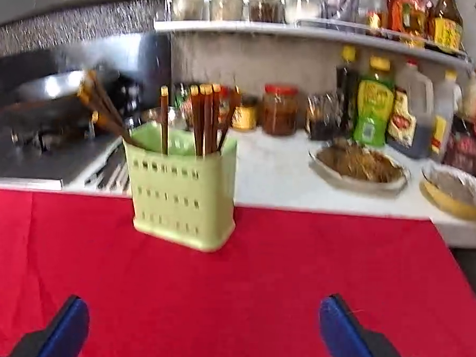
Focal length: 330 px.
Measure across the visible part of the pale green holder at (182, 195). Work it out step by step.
Physical span: about 16.1 cm
Edges: (178, 243), (181, 130)
Span in the image = sqrt((181 - 178)^2 + (243 - 130)^2) = 113 px
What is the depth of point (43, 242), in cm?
44.9
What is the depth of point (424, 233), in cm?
45.1
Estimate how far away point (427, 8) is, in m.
0.54
